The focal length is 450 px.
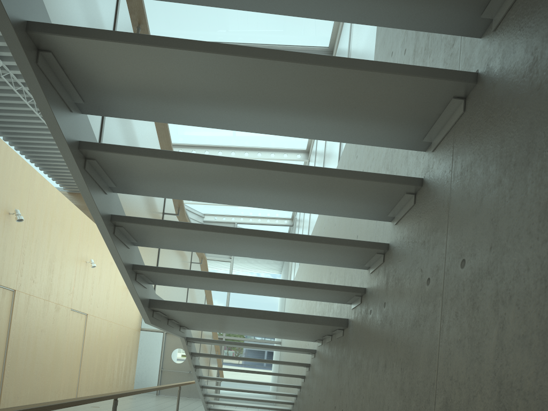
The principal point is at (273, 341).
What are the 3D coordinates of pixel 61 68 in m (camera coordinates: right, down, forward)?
(-0.78, -1.00, 1.67)

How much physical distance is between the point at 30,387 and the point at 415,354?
317 inches

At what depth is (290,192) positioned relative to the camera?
87.4 inches

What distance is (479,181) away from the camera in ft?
4.73

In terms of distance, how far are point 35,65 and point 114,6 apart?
99 cm

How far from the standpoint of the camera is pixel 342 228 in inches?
166

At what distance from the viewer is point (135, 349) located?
48.4ft

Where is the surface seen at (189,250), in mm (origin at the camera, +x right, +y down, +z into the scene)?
(-537, -582, 2896)

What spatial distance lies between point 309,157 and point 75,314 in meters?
6.26

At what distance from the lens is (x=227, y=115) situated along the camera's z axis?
1.88 metres

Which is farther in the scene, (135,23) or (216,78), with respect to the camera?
(135,23)

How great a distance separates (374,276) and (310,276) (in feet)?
14.1

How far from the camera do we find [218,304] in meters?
15.3

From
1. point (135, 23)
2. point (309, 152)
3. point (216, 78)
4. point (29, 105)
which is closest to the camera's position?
point (216, 78)

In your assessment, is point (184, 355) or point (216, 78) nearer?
point (216, 78)

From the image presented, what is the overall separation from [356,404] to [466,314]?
5.03ft

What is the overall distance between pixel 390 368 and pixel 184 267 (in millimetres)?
3149

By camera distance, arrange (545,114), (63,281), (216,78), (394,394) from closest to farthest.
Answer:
1. (545,114)
2. (216,78)
3. (394,394)
4. (63,281)

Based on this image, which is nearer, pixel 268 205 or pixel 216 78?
pixel 216 78

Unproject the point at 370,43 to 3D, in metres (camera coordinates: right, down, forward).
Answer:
(0.83, -2.56, 3.91)

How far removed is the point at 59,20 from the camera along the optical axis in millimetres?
1750

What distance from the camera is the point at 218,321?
3.92 metres

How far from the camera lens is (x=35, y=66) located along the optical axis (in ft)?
5.16
